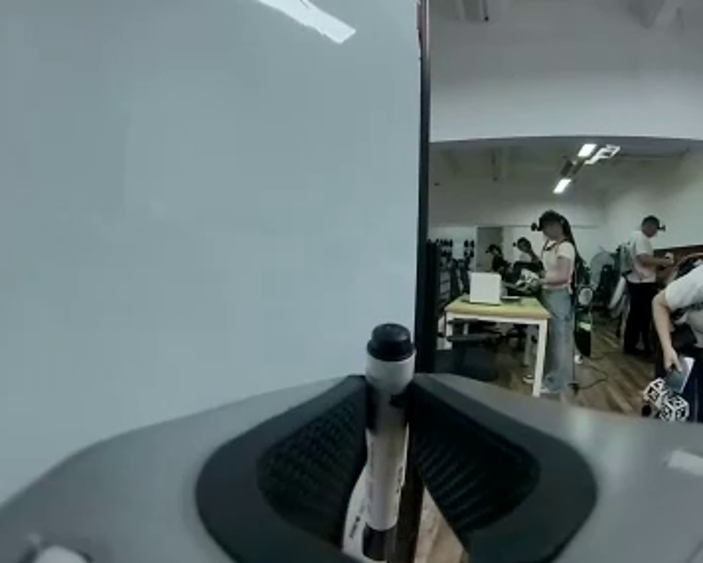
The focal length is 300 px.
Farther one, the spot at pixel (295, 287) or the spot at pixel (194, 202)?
the spot at pixel (295, 287)

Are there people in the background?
Yes, on the right side

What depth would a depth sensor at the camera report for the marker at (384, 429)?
113 millimeters

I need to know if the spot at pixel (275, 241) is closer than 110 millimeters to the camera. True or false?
false

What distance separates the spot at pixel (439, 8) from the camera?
1984 millimeters

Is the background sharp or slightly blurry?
Slightly blurry

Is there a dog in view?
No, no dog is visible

